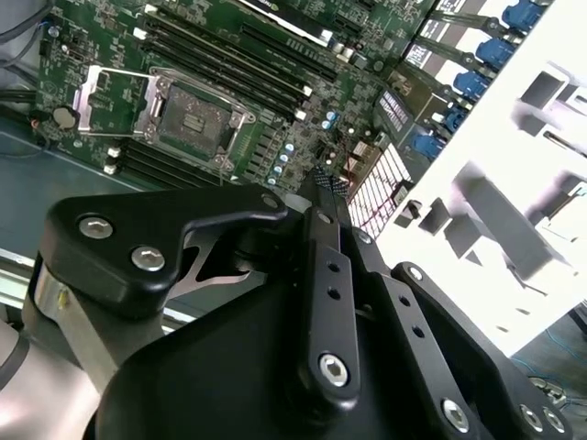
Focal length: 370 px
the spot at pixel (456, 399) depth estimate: 6.8 centimeters
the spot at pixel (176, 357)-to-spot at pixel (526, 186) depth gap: 32.5 centimeters
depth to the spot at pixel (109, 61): 32.1 centimeters
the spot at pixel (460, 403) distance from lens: 6.7 centimeters
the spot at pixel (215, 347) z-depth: 6.5 centimeters
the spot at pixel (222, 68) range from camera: 31.9 centimeters
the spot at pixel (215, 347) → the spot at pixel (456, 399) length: 4.6 centimeters
